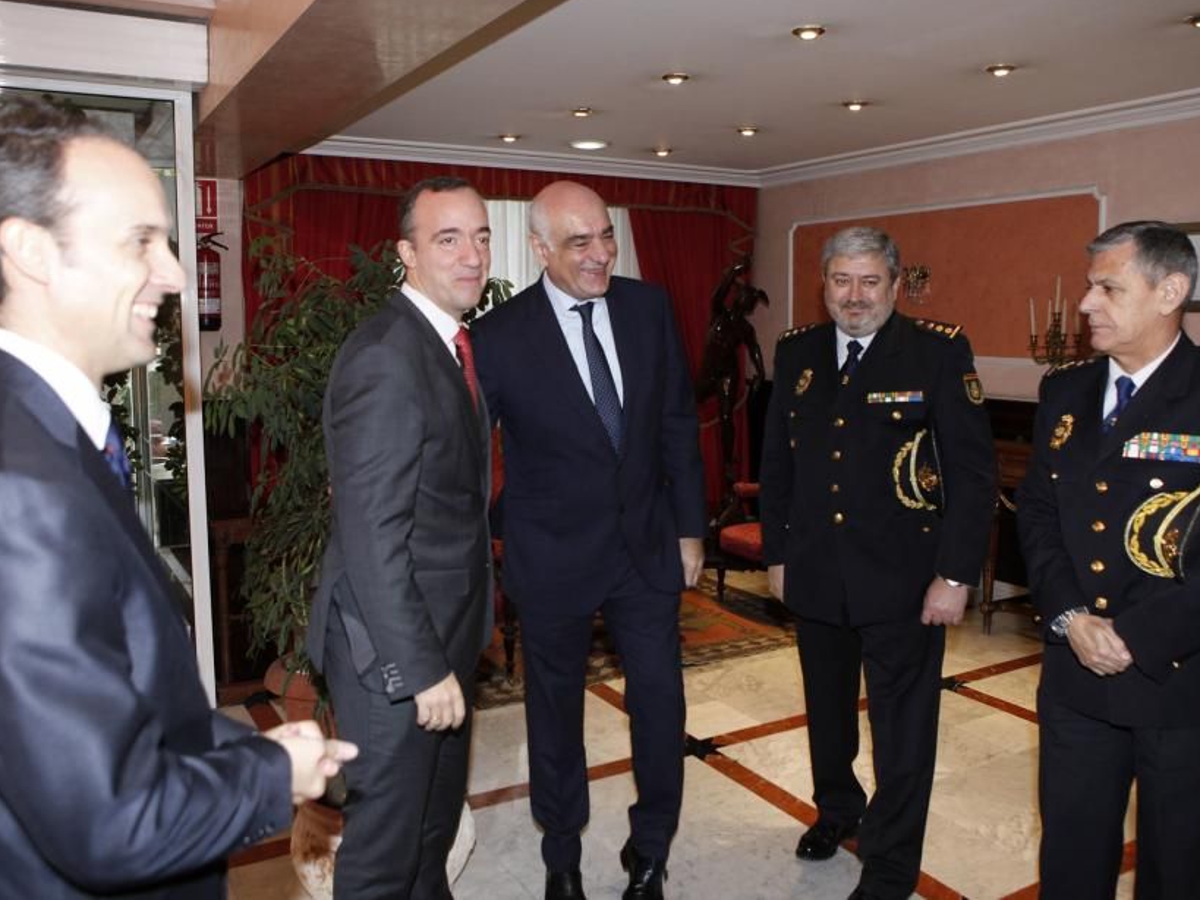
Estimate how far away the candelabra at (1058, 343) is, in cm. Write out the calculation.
Edge pixels: (1028, 345), (1087, 345)
True size ≈ 33.4 cm
Apparent size = 1087 - 1028 = 59 px
Focal length ≈ 1010 px
Distance from the camera = focal length × true size / apparent size = 1010 × 33.4 / 59 = 571.8 cm
